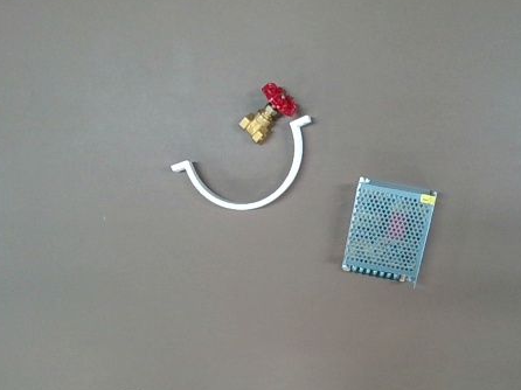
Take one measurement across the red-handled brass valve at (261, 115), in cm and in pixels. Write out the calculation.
True size ≈ 7.1 cm
Edge pixels: (246, 130), (285, 94)
Size in the image = √((285 − 246)² + (130 − 94)²) = 53 px
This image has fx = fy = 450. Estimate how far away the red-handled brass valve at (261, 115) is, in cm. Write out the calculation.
Depth = focal length × true size ÷ size in the image = 450 × 7.1 ÷ 53 = 60.3 cm
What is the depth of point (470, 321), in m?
0.638
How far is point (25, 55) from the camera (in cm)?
62.0
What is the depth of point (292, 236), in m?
0.638
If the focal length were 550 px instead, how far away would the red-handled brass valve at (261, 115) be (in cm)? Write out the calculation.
Depth = focal length × true size ÷ size in the image = 550 × 7.1 ÷ 53 = 73.7 cm
